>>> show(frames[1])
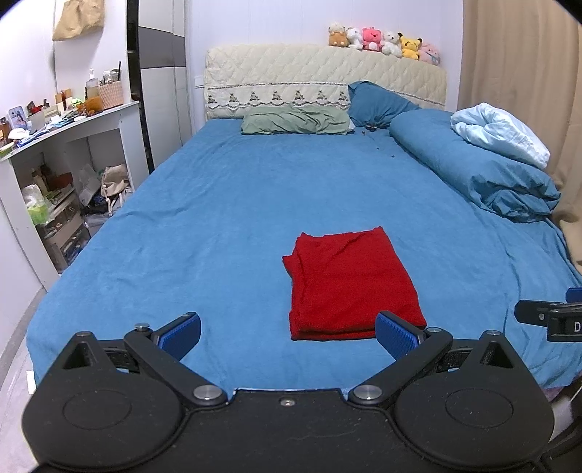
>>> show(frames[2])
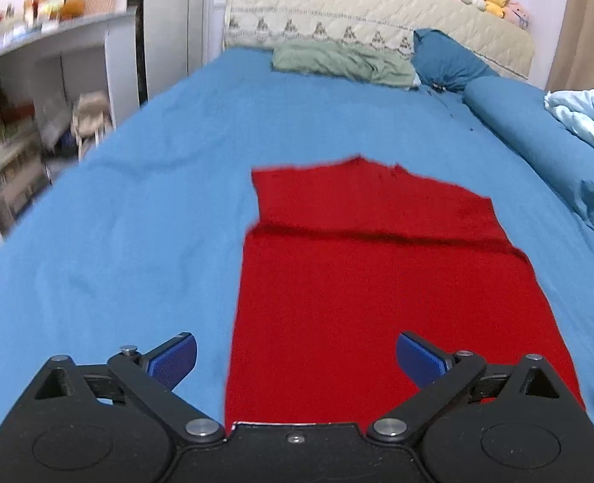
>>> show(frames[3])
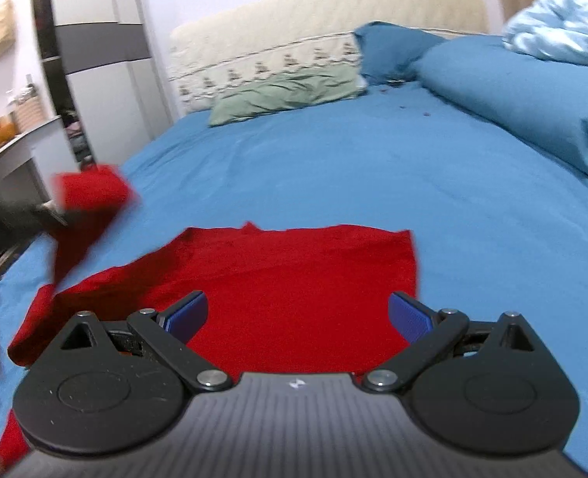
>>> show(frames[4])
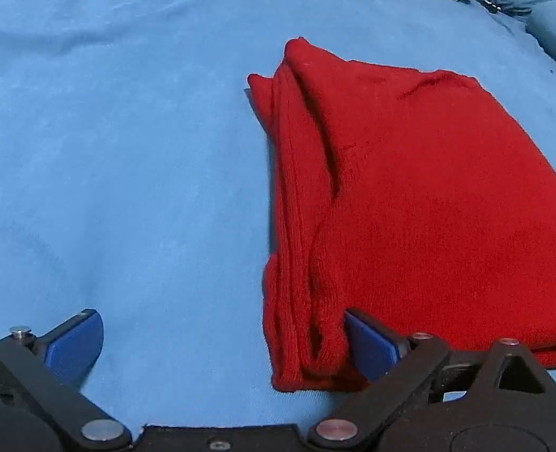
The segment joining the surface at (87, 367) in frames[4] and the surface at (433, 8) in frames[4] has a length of eighty-nine centimetres.
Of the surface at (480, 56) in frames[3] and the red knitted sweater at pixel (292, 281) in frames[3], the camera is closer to the red knitted sweater at pixel (292, 281) in frames[3].
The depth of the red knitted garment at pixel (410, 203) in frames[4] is eighteen centimetres.
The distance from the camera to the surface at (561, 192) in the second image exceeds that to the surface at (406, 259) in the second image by twenty-four centimetres.
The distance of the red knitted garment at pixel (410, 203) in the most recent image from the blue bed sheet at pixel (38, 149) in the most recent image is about eighteen centimetres.
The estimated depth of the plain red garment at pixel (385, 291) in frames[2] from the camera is thirty-five centimetres.
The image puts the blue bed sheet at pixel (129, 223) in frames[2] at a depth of thirty-nine centimetres.
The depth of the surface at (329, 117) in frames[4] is twenty centimetres.
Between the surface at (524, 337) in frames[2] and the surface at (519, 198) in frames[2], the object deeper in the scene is the surface at (519, 198) in frames[2].
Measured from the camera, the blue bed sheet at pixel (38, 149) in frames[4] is seventeen centimetres away.
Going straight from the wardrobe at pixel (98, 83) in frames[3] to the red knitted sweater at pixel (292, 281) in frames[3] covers one hundred forty centimetres.
